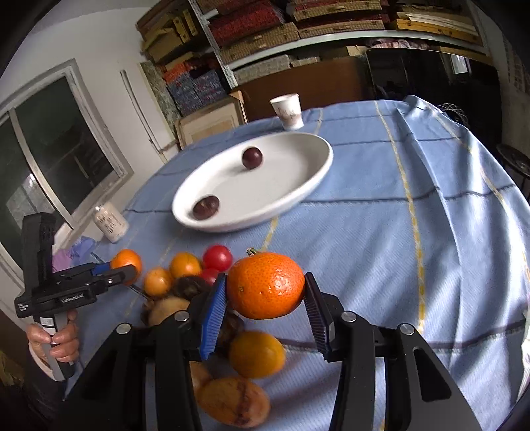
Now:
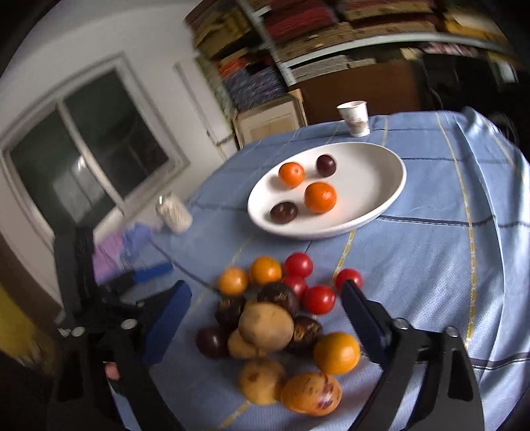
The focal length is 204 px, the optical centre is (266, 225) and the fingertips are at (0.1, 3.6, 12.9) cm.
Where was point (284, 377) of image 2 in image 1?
[205, 379]
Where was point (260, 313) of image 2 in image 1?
[164, 308]
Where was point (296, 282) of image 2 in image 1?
[213, 276]
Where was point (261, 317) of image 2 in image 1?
[165, 312]
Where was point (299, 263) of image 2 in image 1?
[217, 255]
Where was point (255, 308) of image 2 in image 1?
[161, 304]
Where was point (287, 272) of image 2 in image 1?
[205, 266]
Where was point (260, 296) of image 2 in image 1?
[175, 293]
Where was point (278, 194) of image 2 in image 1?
[202, 189]
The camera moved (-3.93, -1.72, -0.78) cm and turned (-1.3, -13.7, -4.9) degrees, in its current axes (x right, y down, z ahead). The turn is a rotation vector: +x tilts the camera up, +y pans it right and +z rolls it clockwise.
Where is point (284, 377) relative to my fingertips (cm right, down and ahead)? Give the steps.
Match in image 1: (205, 379)
Lens distortion: too large to triangulate
Depth by eye ≈ 12.9 cm
Right of the camera ≈ 1.4 cm
Down from the camera ≈ 12.1 cm
From the fingertips = (right, down, depth) - fingertips = (1.4, 12.1, 12.9) - (0.1, 3.6, 12.9) = (1.3, 8.5, 0.0) cm
Between the fingers? no
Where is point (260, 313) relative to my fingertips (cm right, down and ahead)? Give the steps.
Match in image 1: (164, 308)
Lens distortion: too large to triangulate
Depth by eye ≈ 14.7 cm
Right of the camera ≈ -0.5 cm
Down from the camera ≈ 6.7 cm
From the fingertips = (right, down, depth) - fingertips = (-0.5, 6.7, 14.7) - (0.1, 3.6, 12.9) = (-0.6, 3.1, 1.8) cm
Between the fingers? no
